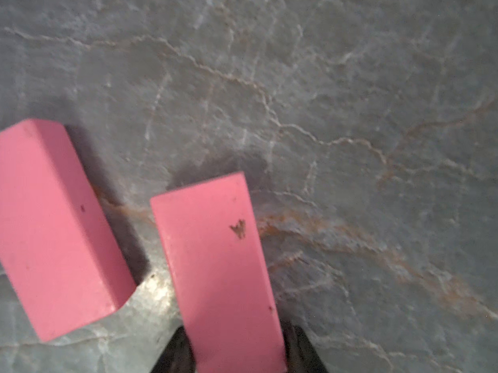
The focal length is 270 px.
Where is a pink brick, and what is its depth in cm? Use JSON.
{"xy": [22, 174], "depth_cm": 7.8}
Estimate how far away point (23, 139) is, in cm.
7.7
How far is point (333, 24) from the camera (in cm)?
8.5
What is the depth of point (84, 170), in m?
0.092
